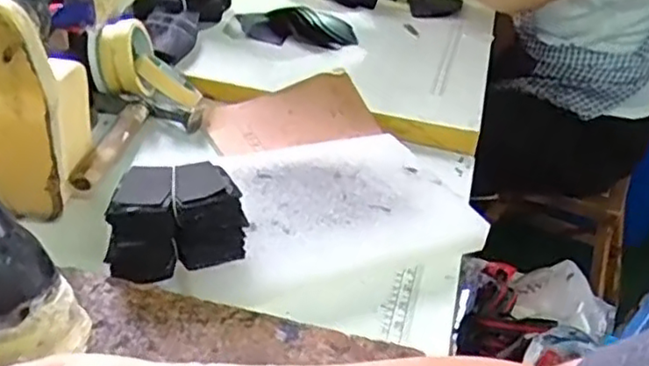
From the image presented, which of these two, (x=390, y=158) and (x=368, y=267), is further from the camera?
(x=390, y=158)

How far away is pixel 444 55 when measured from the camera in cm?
100.7

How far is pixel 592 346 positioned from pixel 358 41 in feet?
1.781

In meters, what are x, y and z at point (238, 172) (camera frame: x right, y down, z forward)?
(-0.087, -0.011, 0.686)

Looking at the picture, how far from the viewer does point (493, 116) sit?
1301 millimetres

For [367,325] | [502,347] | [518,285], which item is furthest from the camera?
[518,285]

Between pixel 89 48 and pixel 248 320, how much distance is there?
0.432 metres

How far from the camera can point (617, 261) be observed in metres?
1.588

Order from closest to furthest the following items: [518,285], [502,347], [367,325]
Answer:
1. [367,325]
2. [502,347]
3. [518,285]

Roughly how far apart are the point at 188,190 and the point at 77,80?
201 millimetres

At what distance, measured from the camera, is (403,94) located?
95.4cm

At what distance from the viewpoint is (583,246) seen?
164.4 centimetres

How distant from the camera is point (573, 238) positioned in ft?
5.349

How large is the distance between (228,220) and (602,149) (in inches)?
38.62

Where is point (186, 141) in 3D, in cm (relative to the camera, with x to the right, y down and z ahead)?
(-15.9, -4.7, 77.4)

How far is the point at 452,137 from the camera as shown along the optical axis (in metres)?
0.824

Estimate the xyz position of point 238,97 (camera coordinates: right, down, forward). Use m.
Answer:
(-0.108, -0.107, 0.850)

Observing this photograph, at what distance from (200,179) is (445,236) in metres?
0.246

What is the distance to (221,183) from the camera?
1.824ft

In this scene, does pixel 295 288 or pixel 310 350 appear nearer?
pixel 310 350

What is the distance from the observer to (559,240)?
1652 millimetres

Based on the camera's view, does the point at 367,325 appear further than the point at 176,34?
No

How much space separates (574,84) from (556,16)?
0.138 metres
